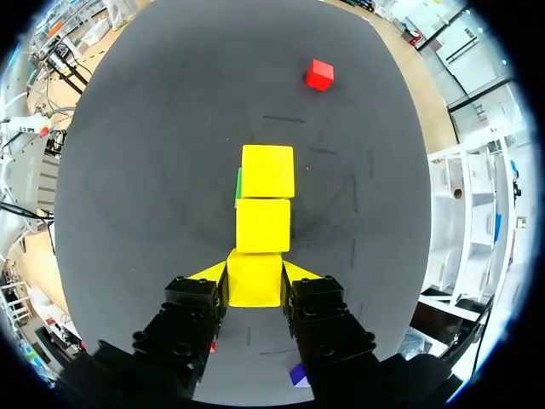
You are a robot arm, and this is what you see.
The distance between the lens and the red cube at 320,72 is 7.1 in.
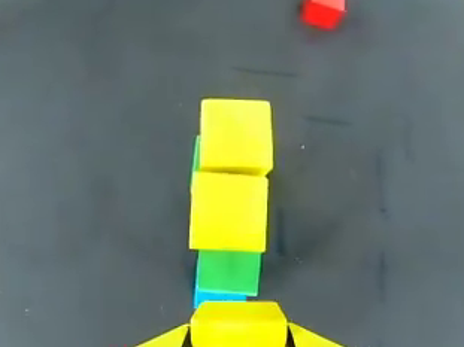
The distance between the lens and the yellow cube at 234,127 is 5.0 in.
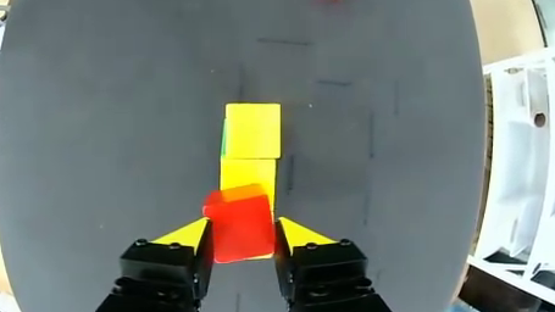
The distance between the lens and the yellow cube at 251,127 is 5.5 in.
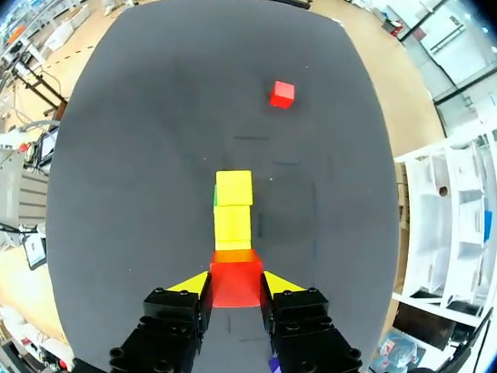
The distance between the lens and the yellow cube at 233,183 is 6.6 in.
